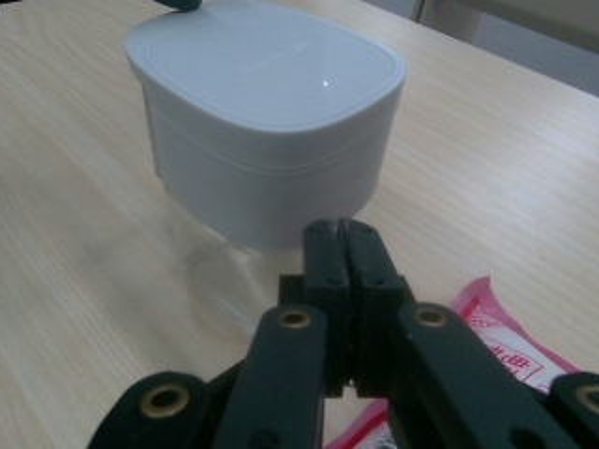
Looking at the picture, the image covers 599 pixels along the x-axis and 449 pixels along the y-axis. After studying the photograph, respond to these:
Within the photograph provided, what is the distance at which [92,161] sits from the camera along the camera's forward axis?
26.2 cm

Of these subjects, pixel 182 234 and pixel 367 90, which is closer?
pixel 367 90

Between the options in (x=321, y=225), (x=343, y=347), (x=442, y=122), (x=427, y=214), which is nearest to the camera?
(x=343, y=347)

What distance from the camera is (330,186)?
0.122 meters

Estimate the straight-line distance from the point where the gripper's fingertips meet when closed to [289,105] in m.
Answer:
0.042

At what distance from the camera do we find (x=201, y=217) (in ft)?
0.464

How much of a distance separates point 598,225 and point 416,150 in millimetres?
128

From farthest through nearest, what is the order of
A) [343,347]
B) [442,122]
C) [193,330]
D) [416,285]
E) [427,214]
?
[442,122] → [427,214] → [416,285] → [193,330] → [343,347]

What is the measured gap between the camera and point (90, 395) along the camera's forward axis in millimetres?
166

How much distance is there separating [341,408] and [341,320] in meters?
0.112

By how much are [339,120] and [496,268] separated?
6.55 inches

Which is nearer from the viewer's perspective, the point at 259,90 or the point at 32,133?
the point at 259,90

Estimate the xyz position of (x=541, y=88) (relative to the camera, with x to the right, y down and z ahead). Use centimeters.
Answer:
(23.5, -13.1, 39.1)

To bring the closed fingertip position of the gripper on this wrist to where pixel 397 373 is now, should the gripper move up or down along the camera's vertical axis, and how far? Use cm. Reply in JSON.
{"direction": "down", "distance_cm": 2.0}

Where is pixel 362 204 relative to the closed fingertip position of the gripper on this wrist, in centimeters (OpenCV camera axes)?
(1.4, -1.4, 3.5)

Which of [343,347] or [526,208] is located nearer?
[343,347]

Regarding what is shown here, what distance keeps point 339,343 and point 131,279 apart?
0.159 metres

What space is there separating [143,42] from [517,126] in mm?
312

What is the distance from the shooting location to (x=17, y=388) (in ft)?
0.545

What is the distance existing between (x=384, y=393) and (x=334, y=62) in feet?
0.337

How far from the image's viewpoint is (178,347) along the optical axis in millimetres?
184

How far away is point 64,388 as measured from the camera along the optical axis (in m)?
0.168

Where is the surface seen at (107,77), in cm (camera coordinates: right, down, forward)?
(-15.7, -12.1, 33.2)

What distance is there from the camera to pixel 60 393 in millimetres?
166

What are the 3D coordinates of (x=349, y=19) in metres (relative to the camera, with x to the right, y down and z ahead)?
(0.057, -0.234, 0.463)

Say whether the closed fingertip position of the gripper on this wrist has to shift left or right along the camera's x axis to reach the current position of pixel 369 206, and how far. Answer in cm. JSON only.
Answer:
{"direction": "right", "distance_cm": 3.6}

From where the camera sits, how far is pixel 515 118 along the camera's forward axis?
0.347 metres
